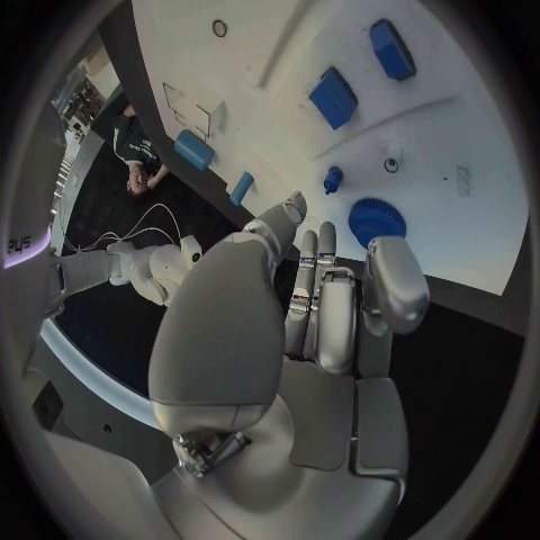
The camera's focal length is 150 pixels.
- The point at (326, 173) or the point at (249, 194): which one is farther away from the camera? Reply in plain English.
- The point at (249, 194) is the more distant one.
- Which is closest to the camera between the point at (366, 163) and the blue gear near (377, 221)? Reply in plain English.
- The nearer one is the point at (366, 163).
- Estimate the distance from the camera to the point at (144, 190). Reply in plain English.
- It's roughly 0.881 m from the lens.
